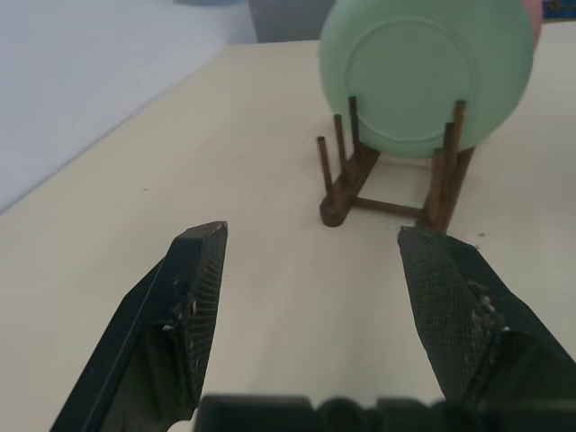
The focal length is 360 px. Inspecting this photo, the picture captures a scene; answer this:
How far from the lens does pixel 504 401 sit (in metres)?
0.062

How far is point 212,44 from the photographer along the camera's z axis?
0.806m

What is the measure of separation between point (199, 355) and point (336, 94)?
0.922 feet

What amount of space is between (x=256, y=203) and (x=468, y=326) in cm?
32.8

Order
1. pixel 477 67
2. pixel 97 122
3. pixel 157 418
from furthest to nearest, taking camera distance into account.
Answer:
pixel 97 122, pixel 477 67, pixel 157 418

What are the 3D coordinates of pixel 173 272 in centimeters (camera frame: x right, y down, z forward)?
(-2.3, 1.1, 7.0)

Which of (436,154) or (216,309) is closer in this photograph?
(216,309)

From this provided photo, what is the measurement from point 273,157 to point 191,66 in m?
0.445

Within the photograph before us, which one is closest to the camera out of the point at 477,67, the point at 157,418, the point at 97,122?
the point at 157,418

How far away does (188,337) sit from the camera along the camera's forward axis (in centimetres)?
6.5

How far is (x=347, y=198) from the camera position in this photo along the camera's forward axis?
0.339 metres

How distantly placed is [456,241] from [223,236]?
58 mm

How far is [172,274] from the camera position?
2.73 inches

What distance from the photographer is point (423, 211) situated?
0.308 meters

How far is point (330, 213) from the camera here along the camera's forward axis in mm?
326

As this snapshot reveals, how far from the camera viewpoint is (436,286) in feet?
0.261

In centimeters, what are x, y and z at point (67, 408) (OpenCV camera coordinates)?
(-3.4, 2.9, 5.4)

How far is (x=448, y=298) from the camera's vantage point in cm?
7.4

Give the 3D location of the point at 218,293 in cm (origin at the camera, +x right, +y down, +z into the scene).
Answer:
(-1.7, 1.9, 8.7)

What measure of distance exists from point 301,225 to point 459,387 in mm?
277

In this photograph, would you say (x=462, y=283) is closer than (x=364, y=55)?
Yes

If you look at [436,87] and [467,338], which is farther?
[436,87]
